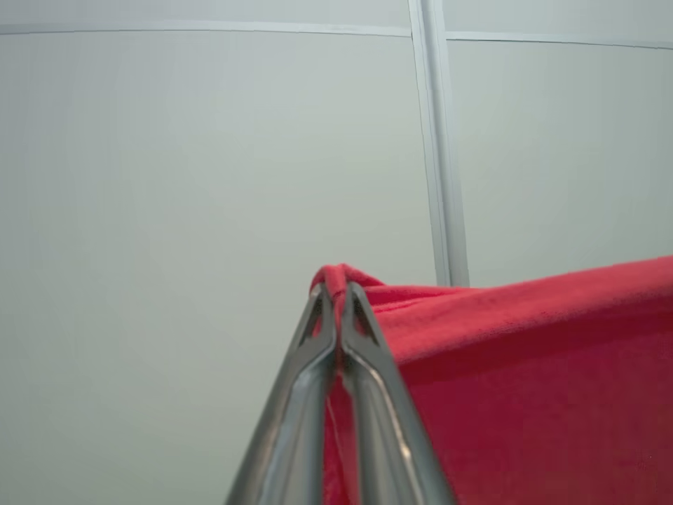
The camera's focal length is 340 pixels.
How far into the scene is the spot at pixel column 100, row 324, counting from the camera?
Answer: 562 millimetres.
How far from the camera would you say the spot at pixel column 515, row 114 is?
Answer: 703 millimetres.
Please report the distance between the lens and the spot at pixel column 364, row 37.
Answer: 678 millimetres.
